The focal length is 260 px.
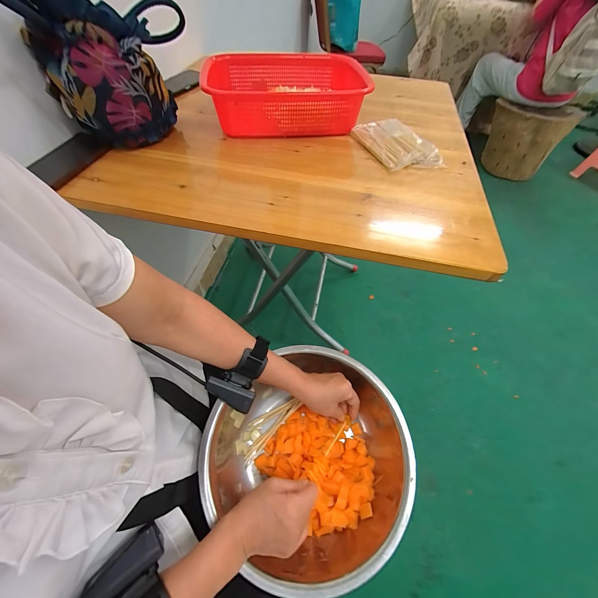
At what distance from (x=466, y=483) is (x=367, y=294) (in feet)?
2.451

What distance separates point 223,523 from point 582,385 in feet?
4.591

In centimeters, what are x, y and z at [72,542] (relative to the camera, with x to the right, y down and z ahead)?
(-14.0, 15.1, 15.9)

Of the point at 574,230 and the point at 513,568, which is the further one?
the point at 574,230

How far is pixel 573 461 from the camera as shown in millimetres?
874

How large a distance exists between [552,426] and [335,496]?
102.9cm

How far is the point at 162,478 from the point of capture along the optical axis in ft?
1.005

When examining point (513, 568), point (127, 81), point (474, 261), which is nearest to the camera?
point (474, 261)

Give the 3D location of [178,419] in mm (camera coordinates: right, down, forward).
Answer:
(-167, 168, 356)

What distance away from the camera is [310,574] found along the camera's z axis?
1.005 feet

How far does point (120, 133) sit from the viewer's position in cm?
45.5

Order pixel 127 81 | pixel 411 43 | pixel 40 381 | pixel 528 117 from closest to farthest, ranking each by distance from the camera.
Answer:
pixel 40 381 < pixel 127 81 < pixel 528 117 < pixel 411 43

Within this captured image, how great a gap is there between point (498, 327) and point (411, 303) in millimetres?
383

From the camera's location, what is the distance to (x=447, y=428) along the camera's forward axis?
0.906m

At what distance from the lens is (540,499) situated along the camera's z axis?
32.03 inches

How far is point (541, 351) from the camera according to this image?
3.520 feet

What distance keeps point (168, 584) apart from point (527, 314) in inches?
59.04

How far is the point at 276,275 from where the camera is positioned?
0.754 metres

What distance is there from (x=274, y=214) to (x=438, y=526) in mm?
999

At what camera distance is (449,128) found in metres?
0.586

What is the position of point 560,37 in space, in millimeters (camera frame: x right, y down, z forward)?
(1324, -1326, 1299)

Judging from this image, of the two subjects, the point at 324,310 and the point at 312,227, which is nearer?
the point at 312,227

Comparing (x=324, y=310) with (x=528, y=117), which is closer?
(x=324, y=310)
